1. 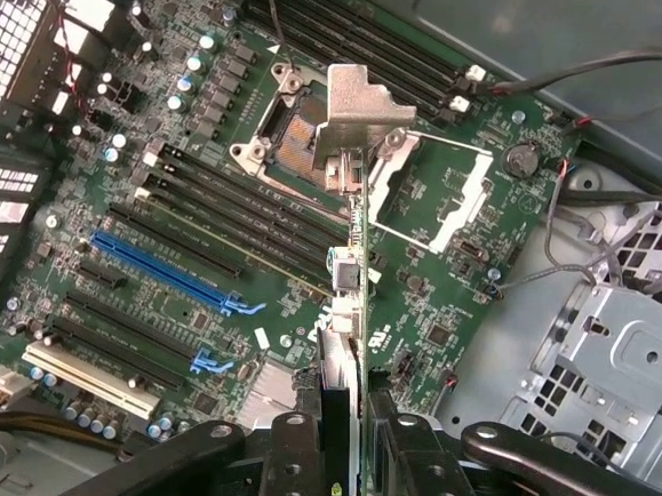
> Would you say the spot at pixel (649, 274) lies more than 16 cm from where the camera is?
yes
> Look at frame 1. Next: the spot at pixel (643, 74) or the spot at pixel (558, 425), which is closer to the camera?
Looks like the spot at pixel (643, 74).
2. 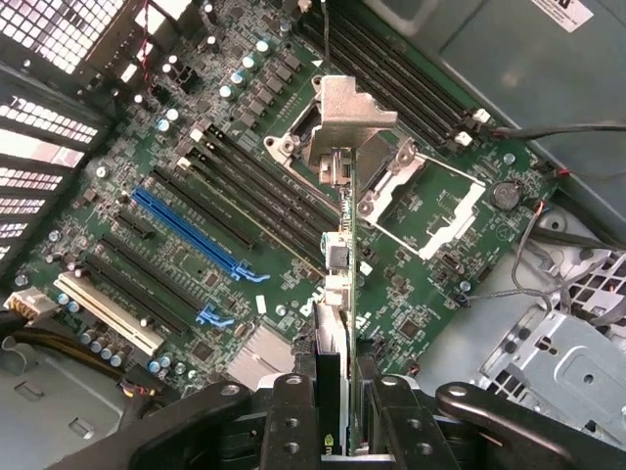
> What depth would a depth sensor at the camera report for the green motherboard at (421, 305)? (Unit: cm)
The camera is 29.4 cm from the green motherboard at (421, 305).
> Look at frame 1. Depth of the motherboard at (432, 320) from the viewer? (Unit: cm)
29.5 cm from the camera.
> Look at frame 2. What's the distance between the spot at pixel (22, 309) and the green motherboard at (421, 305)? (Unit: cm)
Approximately 28.0 cm.
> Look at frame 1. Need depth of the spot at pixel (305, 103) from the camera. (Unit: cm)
Roughly 27.9 cm.
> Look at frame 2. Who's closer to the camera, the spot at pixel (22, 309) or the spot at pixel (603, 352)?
The spot at pixel (603, 352).
